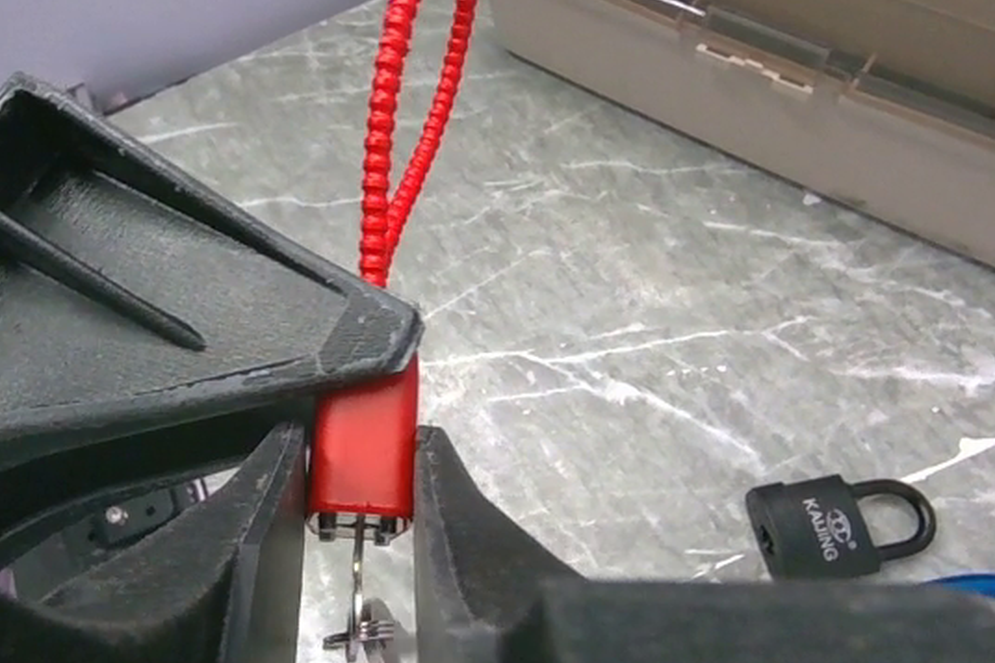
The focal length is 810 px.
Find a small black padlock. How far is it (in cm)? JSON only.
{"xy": [814, 535], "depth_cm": 41.2}
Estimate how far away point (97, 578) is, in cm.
7.8
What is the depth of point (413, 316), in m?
0.138
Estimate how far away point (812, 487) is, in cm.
42.5
